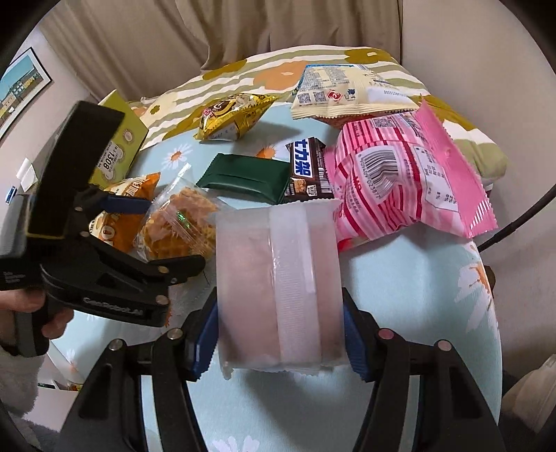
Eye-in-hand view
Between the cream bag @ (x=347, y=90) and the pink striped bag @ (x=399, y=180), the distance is 106 millimeters.
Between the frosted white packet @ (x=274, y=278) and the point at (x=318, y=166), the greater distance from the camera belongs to the point at (x=318, y=166).
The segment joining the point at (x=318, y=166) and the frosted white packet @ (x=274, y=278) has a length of 116 millimeters.
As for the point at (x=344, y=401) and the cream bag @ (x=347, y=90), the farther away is the cream bag @ (x=347, y=90).
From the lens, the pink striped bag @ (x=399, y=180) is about 100 millimeters away.
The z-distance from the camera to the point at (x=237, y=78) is 768 millimeters.
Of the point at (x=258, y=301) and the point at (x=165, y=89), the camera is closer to the point at (x=258, y=301).
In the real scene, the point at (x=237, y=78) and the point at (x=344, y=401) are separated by 1094 millimeters, point to point.
